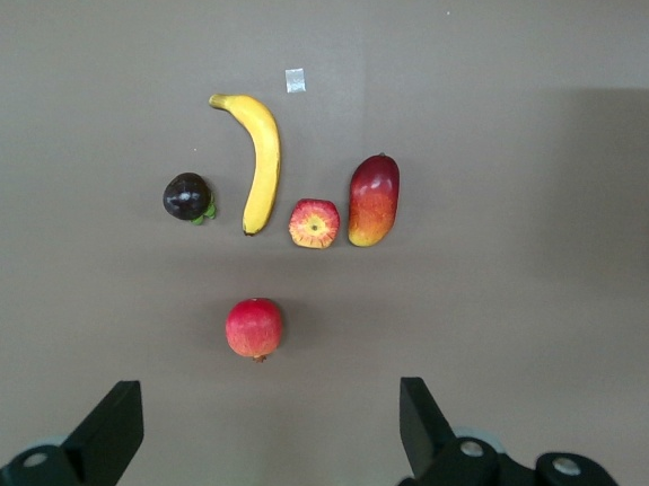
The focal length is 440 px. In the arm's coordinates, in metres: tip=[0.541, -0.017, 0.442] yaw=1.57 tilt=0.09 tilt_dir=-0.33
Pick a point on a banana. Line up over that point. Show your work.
Banana: at (248, 111)
Going straight down, the gripper lands at: (302, 220)
Error right in the image ≈ -0.067 m
Error up in the image ≈ 0.138 m
Image right, in the arm's axes = (cos(yaw), sin(yaw)) = (cos(1.57), sin(1.57)) = (0.001, 1.000)
Image up, in the arm's axes = (-sin(yaw), cos(yaw)) = (-1.000, 0.001)
Move = error right · image right + error up · image up = -0.067 · (0.001, 1.000) + 0.138 · (-1.000, 0.001) = (-0.138, -0.067) m
New position = tip + move = (0.541, -0.017) + (-0.138, -0.067) = (0.403, -0.084) m
Length of the move = √((-0.138)² + (-0.067)²) = 0.153 m
Lined up already (within 0.02 m)? 0.153 ≥ 0.02, so no
